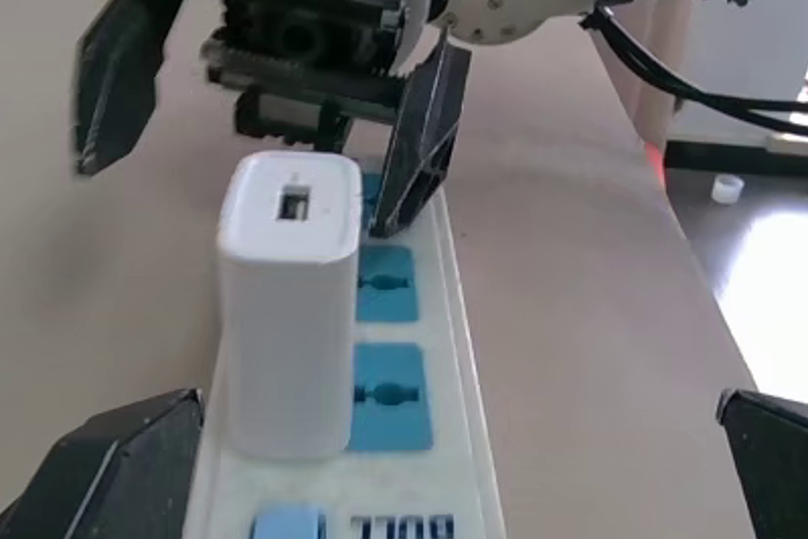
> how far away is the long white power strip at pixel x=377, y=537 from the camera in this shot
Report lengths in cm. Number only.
14.2
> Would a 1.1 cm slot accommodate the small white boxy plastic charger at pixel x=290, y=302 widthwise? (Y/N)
N.
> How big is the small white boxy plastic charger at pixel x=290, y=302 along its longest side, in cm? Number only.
5.9
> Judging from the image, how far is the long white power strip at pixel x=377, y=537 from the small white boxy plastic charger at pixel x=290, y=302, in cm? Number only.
4.5
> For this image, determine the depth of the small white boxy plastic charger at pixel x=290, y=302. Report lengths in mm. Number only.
133
